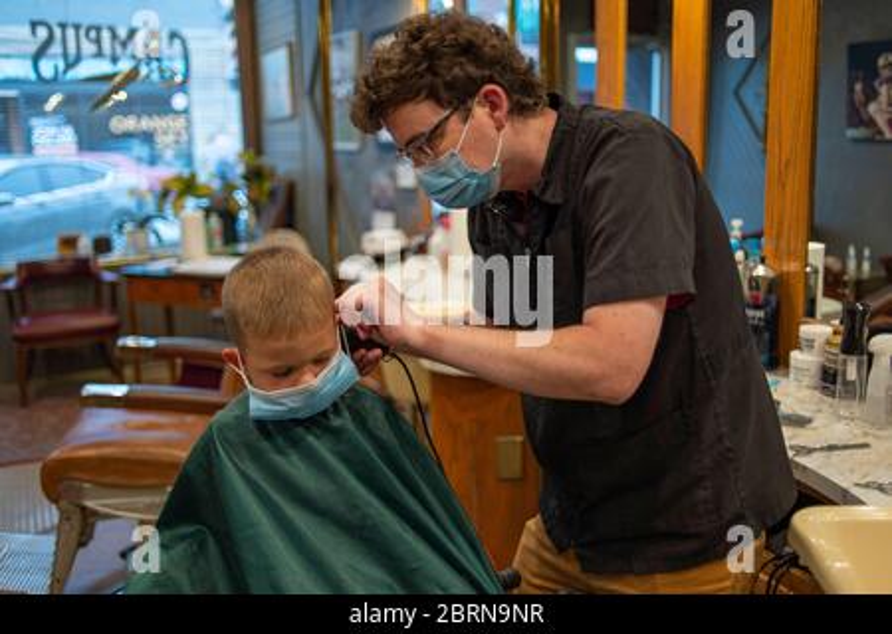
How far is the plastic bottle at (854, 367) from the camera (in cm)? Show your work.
Opposite edges: (858, 302), (848, 417)
Actual size ≈ 22.3 cm
Size in the image = √((858 − 848)² + (417 − 302)²) = 115 px
Focal length ≈ 880 px
Depth = focal length × actual size / size in the image = 880 × 22.3 / 115 = 170.6 cm
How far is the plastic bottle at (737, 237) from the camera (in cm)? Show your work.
Opposite edges: (736, 217), (736, 253)
Actual size ≈ 8.5 cm
Size in the image = 253 − 217 = 36 px
Depth = focal length × actual size / size in the image = 880 × 8.5 / 36 = 207.8 cm
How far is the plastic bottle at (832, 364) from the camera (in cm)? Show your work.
Opposite edges: (834, 324), (826, 395)
Actual size ≈ 14.3 cm
Size in the image = √((834 − 826)² + (395 − 324)²) = 71 px
Depth = focal length × actual size / size in the image = 880 × 14.3 / 71 = 177.2 cm
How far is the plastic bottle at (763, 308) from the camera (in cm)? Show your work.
Opposite edges: (765, 263), (765, 368)
Actual size ≈ 23.5 cm
Size in the image = 368 − 263 = 105 px
Depth = focal length × actual size / size in the image = 880 × 23.5 / 105 = 197.0 cm
